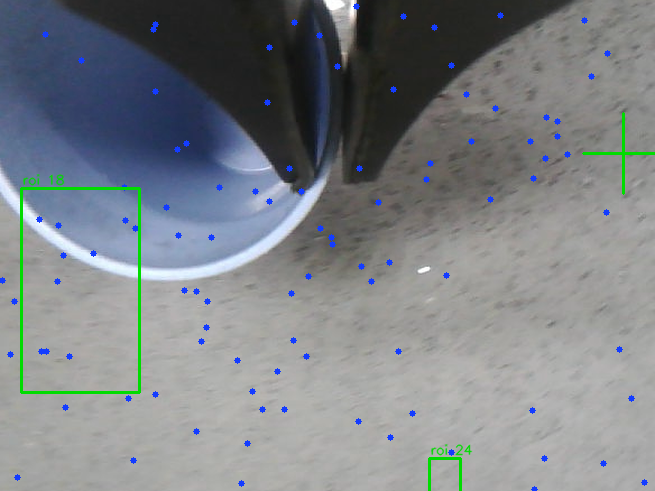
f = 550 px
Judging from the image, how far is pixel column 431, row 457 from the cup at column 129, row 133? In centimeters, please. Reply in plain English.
The distance from pixel column 431, row 457 to the cup at column 129, row 133 is 20.7 centimeters.
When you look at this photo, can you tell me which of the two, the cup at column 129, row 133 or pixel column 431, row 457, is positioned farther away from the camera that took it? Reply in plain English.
Between the cup at column 129, row 133 and pixel column 431, row 457, the one lying at greater depth is pixel column 431, row 457.
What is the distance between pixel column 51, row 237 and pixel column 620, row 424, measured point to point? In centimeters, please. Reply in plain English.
distance from pixel column 51, row 237 to pixel column 620, row 424 is roughly 24.8 centimeters
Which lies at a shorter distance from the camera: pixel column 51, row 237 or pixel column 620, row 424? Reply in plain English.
Between pixel column 51, row 237 and pixel column 620, row 424, the one that comes first in depth is pixel column 51, row 237.
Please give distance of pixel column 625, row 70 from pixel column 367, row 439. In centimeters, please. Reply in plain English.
The estimated distance from pixel column 367, row 439 to pixel column 625, row 70 is 20.2 centimeters.
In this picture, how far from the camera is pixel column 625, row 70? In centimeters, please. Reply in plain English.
Looking through the camera, pixel column 625, row 70 is about 22.1 centimeters away.
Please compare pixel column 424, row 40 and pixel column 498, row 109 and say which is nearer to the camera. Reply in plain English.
In this photo, of pixel column 424, row 40 and pixel column 498, row 109, the one closer to the camera is pixel column 424, row 40.
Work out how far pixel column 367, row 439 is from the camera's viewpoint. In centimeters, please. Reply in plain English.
In camera coordinates, pixel column 367, row 439 has a depth of 27.6 centimeters.
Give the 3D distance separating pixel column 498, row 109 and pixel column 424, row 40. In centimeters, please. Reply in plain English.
Measured in 3D, the distance from pixel column 498, row 109 to pixel column 424, row 40 is 17.8 centimeters.
